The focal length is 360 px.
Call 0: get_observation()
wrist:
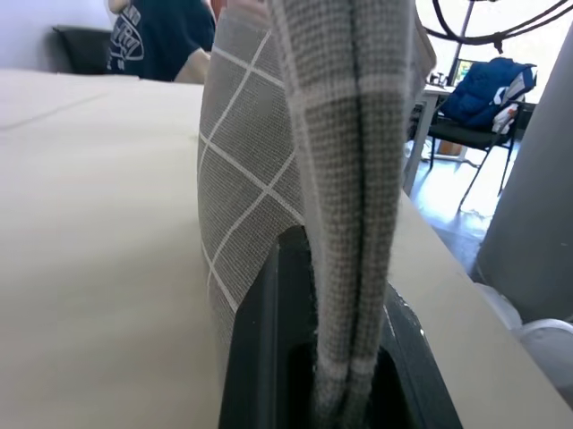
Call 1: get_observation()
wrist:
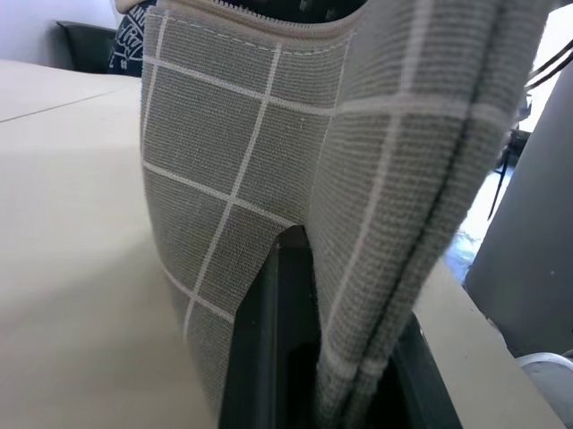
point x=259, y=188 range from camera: 9.9 cm
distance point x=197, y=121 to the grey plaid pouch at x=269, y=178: 2.8 cm
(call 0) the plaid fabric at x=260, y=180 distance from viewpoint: 10.7 cm
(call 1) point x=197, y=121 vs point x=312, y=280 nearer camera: Point x=312, y=280
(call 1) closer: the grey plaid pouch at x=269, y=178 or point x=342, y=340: Point x=342, y=340
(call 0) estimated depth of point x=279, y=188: 10.3 cm
